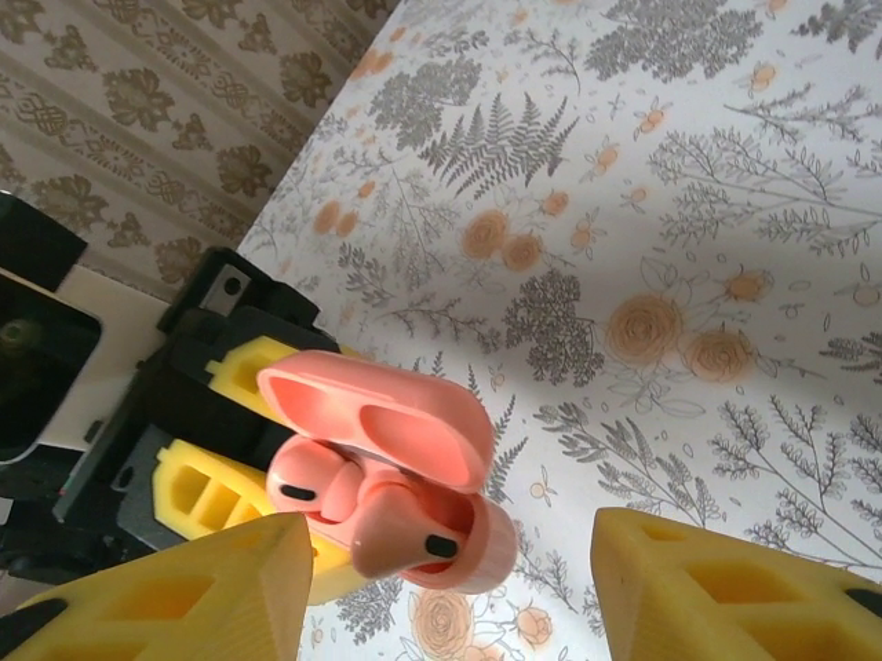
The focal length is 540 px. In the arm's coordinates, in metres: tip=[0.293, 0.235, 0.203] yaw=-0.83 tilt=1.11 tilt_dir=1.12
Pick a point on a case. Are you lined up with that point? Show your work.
Case: pixel (483, 544)
Where the gripper would land if lowered vertically: (487, 543)
Offset right in the image: about -0.001 m
Offset up in the image: about 0.001 m
Image right, in the arm's axes = (cos(yaw), sin(yaw)) = (cos(-0.83), sin(-0.83)) = (0.675, -0.738)
Image up, in the arm's axes = (-sin(yaw), cos(yaw)) = (0.738, 0.675)
Move = offset right * image right + offset up * image up = -0.001 * (0.675, -0.738) + 0.001 * (0.738, 0.675) = (0.000, 0.001) m
Goal = tip + move = (0.293, 0.235) + (0.000, 0.001) = (0.293, 0.236) m
Distance to move = sqrt(0.000^2 + 0.001^2) = 0.001 m
Lined up (within 0.02 m)? 0.001 < 0.02, so yes
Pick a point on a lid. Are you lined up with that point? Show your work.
Lid: pixel (386, 406)
Where the gripper would land if lowered vertically: (487, 543)
Offset right in the image: about -0.007 m
Offset up in the image: about 0.022 m
Image right, in the arm's axes = (cos(yaw), sin(yaw)) = (cos(-0.83), sin(-0.83)) = (0.675, -0.738)
Image up, in the arm's axes = (-sin(yaw), cos(yaw)) = (0.738, 0.675)
Move = offset right * image right + offset up * image up = -0.007 * (0.675, -0.738) + 0.022 * (0.738, 0.675) = (0.012, 0.020) m
Goal = tip + move = (0.293, 0.235) + (0.012, 0.020) = (0.305, 0.255) m
Distance to move = sqrt(0.012^2 + 0.020^2) = 0.023 m
Lined up (within 0.02 m)? 0.023 >= 0.02, so no
